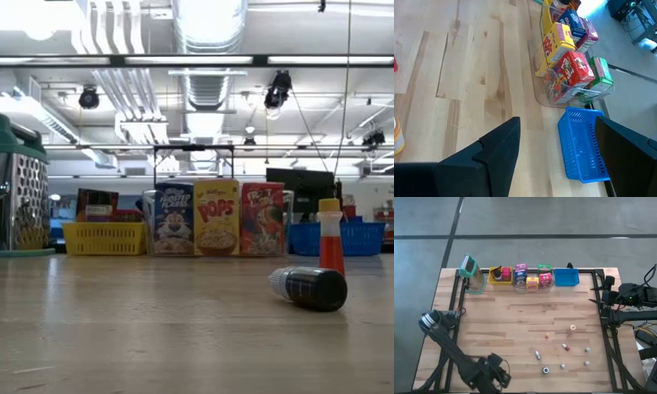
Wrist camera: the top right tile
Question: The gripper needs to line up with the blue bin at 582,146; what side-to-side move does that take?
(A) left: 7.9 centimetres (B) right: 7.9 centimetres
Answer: B

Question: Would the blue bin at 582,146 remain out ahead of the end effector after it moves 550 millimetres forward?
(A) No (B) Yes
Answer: A

